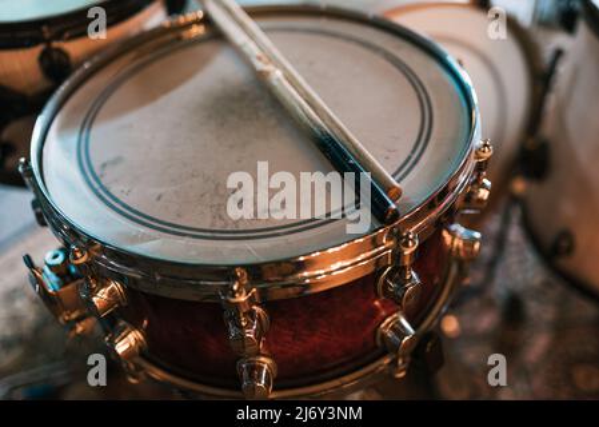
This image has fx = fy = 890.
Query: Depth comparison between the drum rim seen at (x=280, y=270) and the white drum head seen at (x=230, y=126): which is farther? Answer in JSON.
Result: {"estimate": "white drum head"}
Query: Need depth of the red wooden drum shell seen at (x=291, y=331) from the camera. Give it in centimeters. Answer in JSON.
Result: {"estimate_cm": 72.7}
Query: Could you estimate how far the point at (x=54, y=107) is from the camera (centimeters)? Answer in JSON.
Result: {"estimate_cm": 82.3}
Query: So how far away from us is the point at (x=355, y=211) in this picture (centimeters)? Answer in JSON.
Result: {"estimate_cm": 70.2}
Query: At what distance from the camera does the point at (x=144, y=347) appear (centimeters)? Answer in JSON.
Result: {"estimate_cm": 77.6}
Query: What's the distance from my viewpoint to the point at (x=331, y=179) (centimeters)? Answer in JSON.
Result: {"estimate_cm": 72.9}
